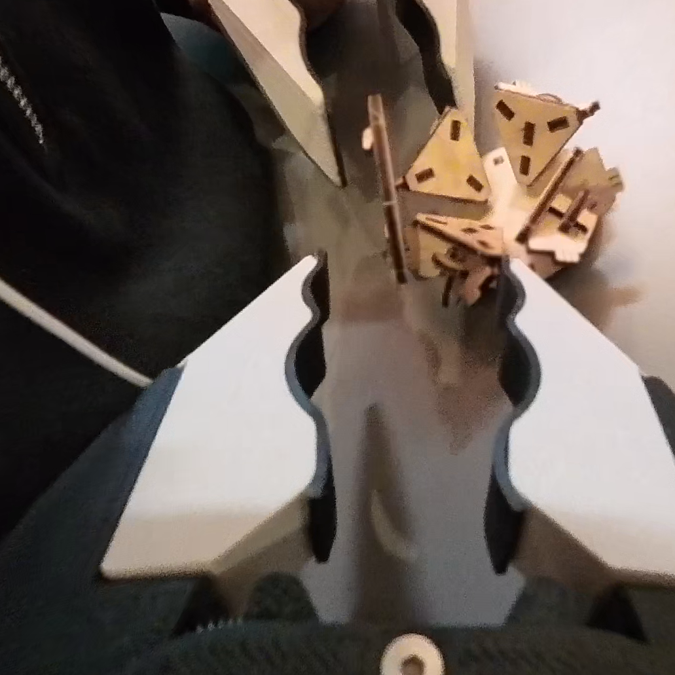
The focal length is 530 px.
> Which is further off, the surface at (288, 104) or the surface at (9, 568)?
the surface at (288, 104)
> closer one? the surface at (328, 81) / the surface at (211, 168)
the surface at (211, 168)
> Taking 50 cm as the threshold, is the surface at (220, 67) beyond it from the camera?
no
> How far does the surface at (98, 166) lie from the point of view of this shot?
~16.2 cm
